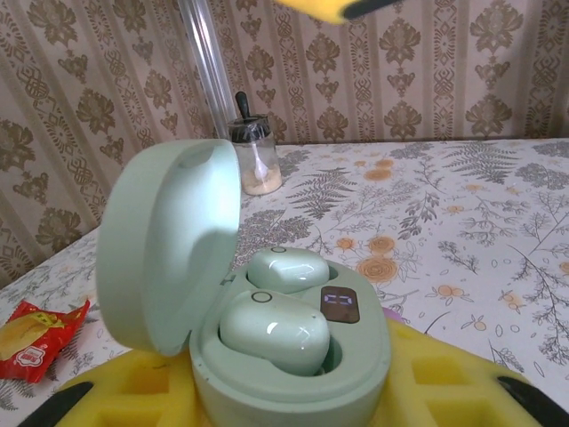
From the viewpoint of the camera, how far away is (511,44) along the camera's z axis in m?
0.515

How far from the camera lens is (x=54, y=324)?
326mm

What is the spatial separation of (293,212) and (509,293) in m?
0.264

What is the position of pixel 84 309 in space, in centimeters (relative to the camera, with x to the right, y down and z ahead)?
(-20.2, 9.5, 34.3)

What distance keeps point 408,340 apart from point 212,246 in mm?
52

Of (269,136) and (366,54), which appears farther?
(366,54)

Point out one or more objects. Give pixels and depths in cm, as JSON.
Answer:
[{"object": "mint-green charging case", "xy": [360, 360], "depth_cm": 5.9}]

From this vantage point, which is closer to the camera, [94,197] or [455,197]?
[455,197]

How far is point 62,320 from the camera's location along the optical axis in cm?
33.5

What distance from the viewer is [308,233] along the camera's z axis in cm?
41.7

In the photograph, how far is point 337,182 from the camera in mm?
523

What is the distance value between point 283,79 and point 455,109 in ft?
1.103

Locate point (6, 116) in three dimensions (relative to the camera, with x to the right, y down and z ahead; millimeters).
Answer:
(-370, -128, 452)

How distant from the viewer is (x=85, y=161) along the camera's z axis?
21.52 inches

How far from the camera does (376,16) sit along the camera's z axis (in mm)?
575

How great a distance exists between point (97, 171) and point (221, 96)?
33.2 cm

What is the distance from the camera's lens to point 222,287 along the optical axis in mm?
81

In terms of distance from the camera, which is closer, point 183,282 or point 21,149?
point 183,282
